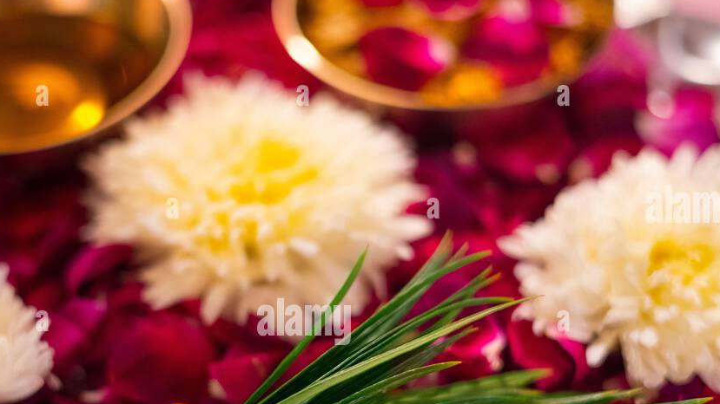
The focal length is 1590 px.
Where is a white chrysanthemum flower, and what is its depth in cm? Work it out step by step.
Position in the image: (255, 196)
Edges: (93, 196), (418, 199)
Apparent span = sqrt((418 - 93)^2 + (199 - 196)^2) = 325 px
True span ≈ 8.1 cm
Depth = focal length * true span / apparent span = 1590 * 8.1 / 325 = 39.6 cm
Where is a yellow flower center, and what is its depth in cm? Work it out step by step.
Position in the image: (270, 173)
Edges: (229, 192), (302, 158)
Apparent span = sqrt((302 - 229)^2 + (192 - 158)^2) = 81 px
True span ≈ 2.0 cm
Depth = focal length * true span / apparent span = 1590 * 2.0 / 81 = 39.3 cm
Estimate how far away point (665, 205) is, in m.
0.384
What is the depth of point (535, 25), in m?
0.454
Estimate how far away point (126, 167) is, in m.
0.408
